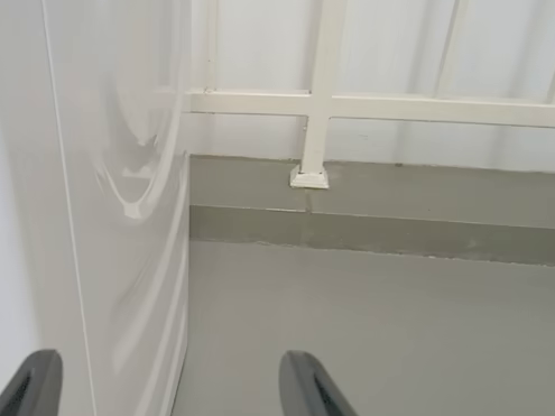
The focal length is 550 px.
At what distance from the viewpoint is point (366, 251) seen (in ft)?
3.71

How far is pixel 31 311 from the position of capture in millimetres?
216

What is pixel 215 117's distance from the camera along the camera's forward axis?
50.21 inches

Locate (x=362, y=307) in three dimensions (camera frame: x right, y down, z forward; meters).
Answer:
(0.139, 0.168, 0.958)

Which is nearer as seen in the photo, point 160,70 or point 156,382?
point 160,70

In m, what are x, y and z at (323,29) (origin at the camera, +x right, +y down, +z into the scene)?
(0.072, -0.316, 1.123)

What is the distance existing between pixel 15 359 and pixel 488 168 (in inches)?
50.77

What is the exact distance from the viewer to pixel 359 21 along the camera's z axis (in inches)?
47.69

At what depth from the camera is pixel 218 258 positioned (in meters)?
1.06

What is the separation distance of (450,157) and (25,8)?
49.65 inches

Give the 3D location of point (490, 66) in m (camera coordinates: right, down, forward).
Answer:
(0.394, -0.259, 1.234)

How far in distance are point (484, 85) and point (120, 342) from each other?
3.479 feet

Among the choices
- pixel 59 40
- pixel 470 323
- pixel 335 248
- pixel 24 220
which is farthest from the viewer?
pixel 335 248

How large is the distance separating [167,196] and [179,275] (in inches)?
6.39

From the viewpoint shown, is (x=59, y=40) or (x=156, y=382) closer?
(x=59, y=40)

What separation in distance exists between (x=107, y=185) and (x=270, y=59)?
947 millimetres

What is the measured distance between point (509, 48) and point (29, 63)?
3.808 ft

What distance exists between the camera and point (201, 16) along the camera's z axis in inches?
46.46

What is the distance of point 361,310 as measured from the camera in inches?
37.44

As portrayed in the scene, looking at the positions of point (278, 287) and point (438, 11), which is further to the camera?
point (438, 11)

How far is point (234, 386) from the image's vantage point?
29.17 inches

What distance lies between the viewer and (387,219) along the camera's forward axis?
3.650ft

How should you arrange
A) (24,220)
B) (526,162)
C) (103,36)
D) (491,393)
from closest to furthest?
(24,220) → (103,36) → (491,393) → (526,162)
